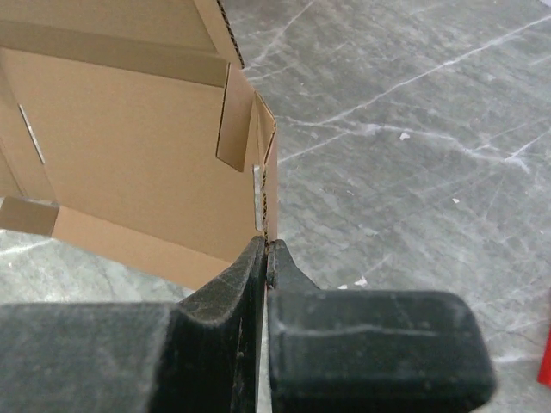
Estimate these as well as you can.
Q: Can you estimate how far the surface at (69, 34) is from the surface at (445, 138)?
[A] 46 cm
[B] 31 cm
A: [B]
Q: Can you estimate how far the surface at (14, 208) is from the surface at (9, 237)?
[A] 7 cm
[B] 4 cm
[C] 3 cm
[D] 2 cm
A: [B]
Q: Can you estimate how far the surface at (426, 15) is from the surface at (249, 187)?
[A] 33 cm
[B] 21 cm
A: [A]
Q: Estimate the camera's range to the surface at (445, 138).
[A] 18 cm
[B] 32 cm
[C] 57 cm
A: [B]
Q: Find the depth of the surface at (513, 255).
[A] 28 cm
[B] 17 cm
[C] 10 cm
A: [A]
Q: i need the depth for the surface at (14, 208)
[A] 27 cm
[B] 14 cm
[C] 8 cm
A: [A]
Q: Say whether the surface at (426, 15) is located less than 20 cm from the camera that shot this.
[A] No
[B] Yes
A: [A]
